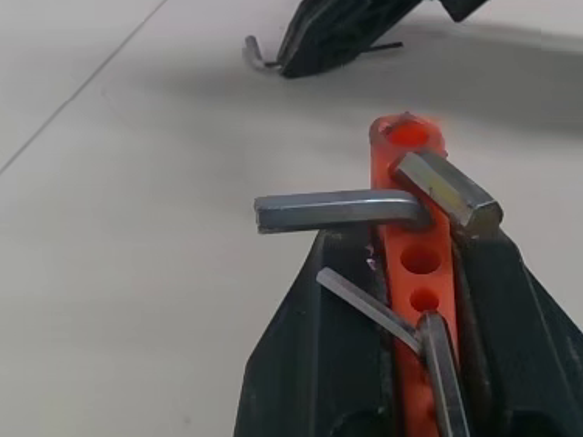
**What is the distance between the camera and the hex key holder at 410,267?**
About 75 mm.

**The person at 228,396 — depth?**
I can't tell, because I don't see any person.

